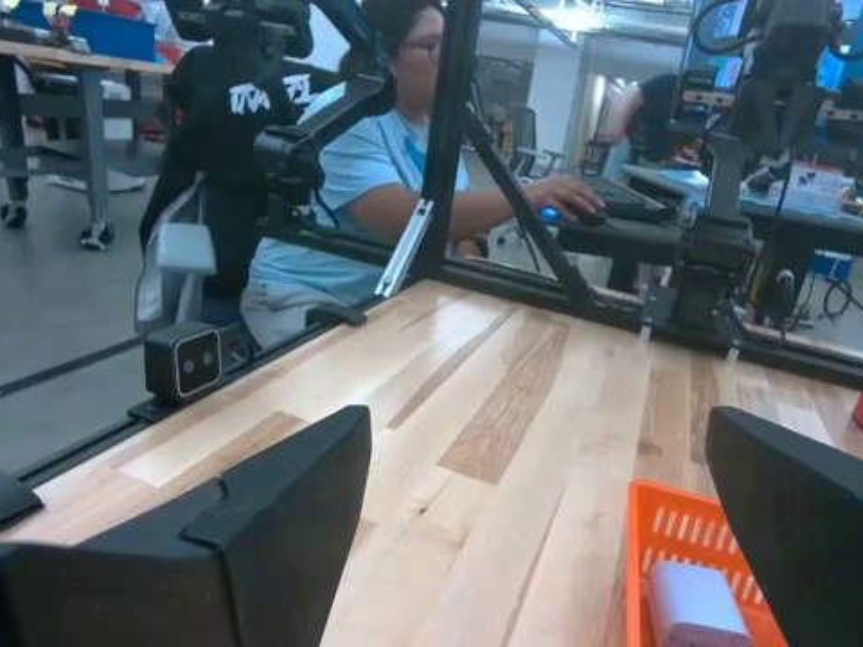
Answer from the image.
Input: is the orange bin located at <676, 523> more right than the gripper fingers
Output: Yes
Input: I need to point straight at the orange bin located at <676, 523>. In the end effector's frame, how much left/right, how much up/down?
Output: 9.5 centimetres to the right, 15.8 centimetres down
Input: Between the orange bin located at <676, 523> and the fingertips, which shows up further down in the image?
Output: The orange bin located at <676, 523>
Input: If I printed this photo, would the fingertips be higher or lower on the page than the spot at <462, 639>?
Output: Higher
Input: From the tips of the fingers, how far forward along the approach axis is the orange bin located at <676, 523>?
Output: 16.6 centimetres
